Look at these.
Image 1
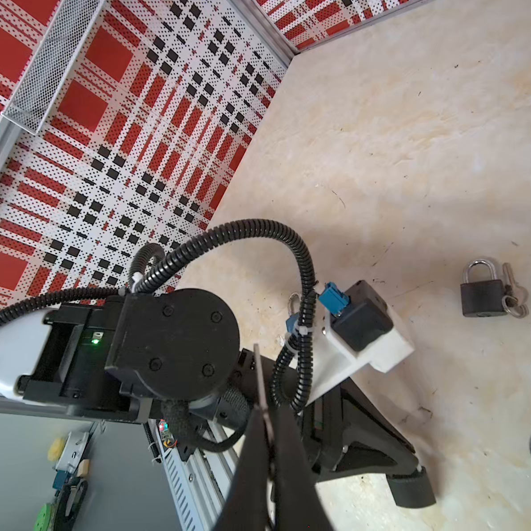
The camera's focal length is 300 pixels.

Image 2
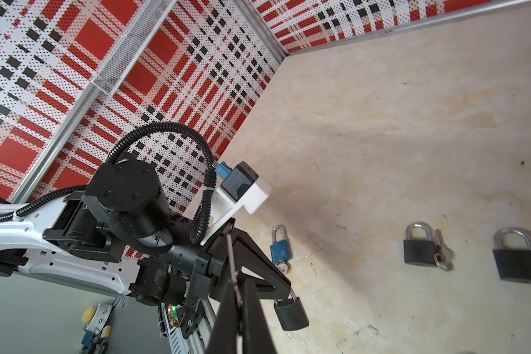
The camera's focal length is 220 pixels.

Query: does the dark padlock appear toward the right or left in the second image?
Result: right
